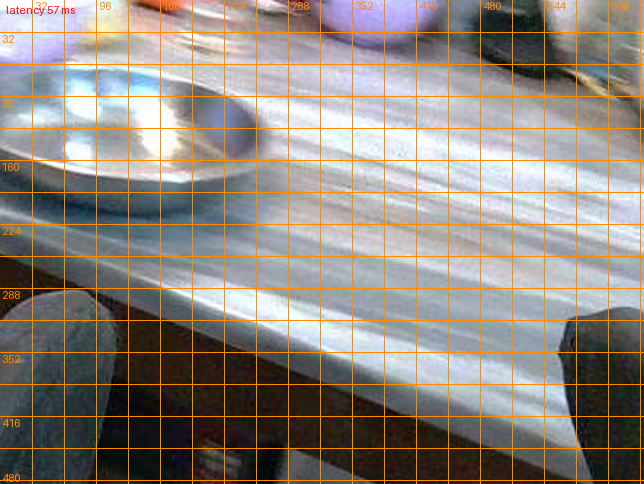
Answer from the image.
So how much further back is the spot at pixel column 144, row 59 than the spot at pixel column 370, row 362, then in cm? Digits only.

27.7

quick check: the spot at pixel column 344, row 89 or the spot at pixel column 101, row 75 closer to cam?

spot at pixel column 101, row 75

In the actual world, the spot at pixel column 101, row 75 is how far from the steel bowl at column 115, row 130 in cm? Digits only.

3.6

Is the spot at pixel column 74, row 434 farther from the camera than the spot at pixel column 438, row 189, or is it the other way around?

spot at pixel column 438, row 189

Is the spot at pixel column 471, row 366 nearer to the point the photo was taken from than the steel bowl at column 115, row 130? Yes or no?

yes

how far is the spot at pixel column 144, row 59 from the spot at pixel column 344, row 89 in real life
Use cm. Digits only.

15.6

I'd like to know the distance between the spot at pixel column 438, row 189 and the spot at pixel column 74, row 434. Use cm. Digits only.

36.1

